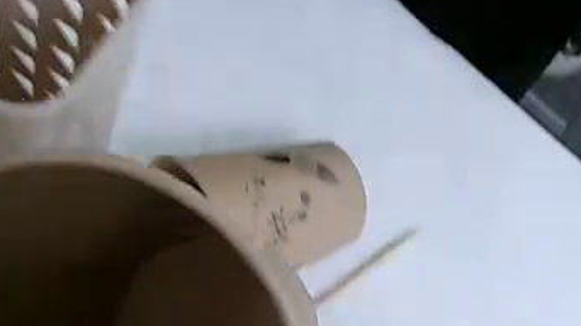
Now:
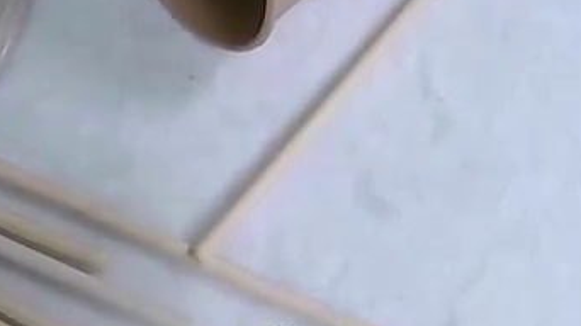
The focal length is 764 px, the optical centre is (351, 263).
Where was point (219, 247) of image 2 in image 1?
out of view
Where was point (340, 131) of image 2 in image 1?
out of view
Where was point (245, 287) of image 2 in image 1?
out of view
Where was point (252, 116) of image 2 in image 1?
out of view
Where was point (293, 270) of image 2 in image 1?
out of view
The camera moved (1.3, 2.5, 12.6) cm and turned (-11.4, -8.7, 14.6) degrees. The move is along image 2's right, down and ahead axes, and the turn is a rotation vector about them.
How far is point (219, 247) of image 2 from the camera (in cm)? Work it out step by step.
Match in image 1: out of view, so can't triangulate
Depth by eye ≈ 21.8 cm
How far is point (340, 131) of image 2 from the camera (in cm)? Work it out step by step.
Match in image 1: out of view, so can't triangulate
Depth by eye ≈ 23.3 cm
